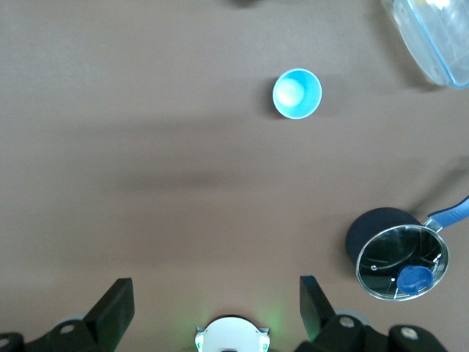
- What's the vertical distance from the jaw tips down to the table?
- 41.8 cm
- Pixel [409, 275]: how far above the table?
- 12.6 cm
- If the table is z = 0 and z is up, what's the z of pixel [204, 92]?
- 0.0 cm
